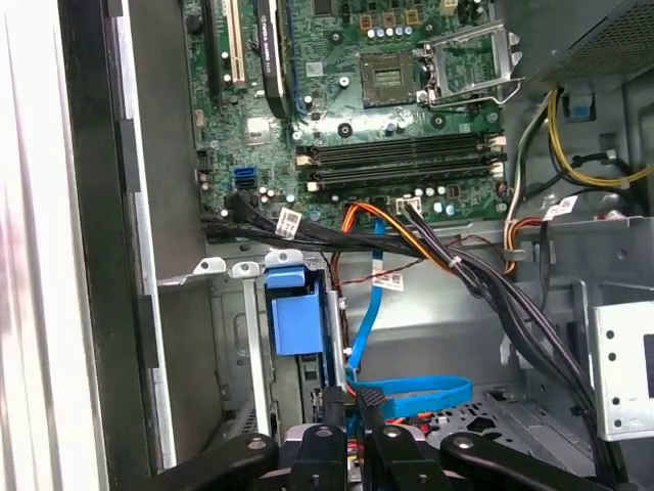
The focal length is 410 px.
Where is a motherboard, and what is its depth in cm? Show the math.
Position in the image: (332, 102)
Endpoints: (193, 113), (501, 113)
Size in pixels = 501 − 193 = 308 px
Real size ≈ 24.6 cm
Distance from the camera = focal length × real size ÷ size in pixels = 410 × 24.6 ÷ 308 = 32.7 cm
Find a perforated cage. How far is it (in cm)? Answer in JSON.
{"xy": [618, 48], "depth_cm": 24.9}
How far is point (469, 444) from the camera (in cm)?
10.6
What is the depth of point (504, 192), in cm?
31.8
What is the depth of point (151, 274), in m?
0.175
